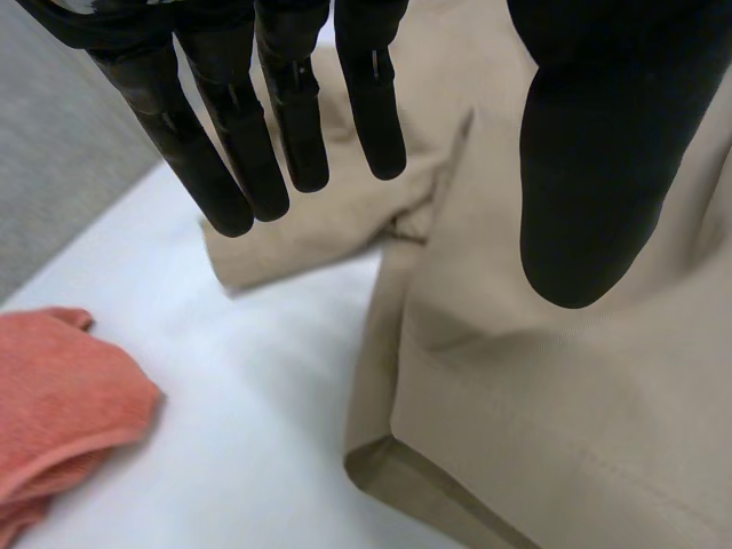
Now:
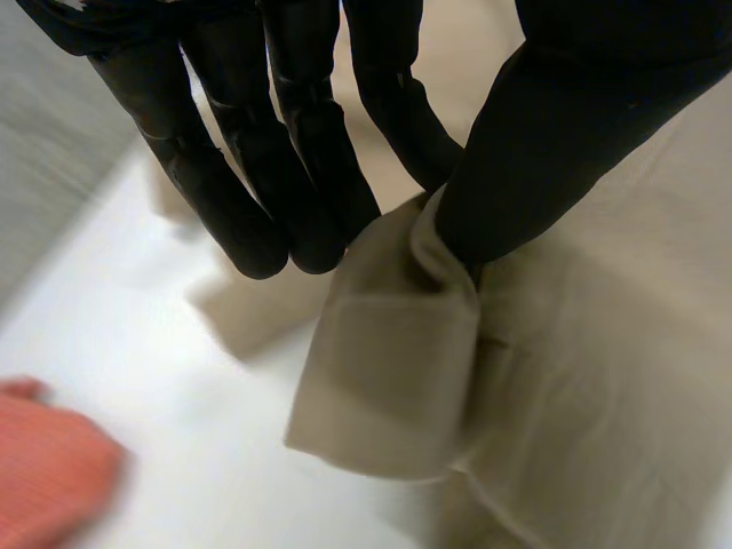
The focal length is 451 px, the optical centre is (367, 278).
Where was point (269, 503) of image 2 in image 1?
[296, 470]
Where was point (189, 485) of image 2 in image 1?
[219, 437]
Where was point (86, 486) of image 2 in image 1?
[123, 417]
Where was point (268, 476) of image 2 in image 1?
[299, 444]
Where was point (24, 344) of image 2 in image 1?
[79, 278]
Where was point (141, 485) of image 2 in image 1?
[172, 428]
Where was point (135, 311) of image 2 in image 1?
[190, 266]
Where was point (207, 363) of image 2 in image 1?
[254, 326]
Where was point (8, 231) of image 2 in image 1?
[85, 171]
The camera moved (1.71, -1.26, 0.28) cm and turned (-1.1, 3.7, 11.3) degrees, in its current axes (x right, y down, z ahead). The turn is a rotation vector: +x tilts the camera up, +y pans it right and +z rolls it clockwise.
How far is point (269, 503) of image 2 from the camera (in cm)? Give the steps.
Match in image 1: (296, 470)
Lens distortion: small
Without the rotation = (296, 470) rotated by (1.1, -3.7, -11.3) degrees = (305, 475)
Parallax in x = 305 − 269 = 36 px
Pixels from centre = 305 − 367 = -62 px
Depth = (focal length × move right − pixels from centre × move ahead) ÷ parallax = (451 × 1.71 − (-62) × 0.28) ÷ 36 = (771.21 − (-17.36)) ÷ 36 = 788.57 ÷ 36 = 21.9 cm
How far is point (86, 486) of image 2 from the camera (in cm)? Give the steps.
Match in image 1: (123, 417)
Lens distortion: small
Without the rotation = (123, 417) rotated by (1.1, -3.7, -11.3) degrees = (119, 462)
Parallax in x = 119 − 86 = 33 px
Pixels from centre = 119 − 367 = -248 px
Depth = (focal length × move right − pixels from centre × move ahead) ÷ parallax = (451 × 1.71 − (-248) × 0.28) ÷ 33 = (771.21 − (-69.44)) ÷ 33 = 840.65 ÷ 33 = 25.5 cm
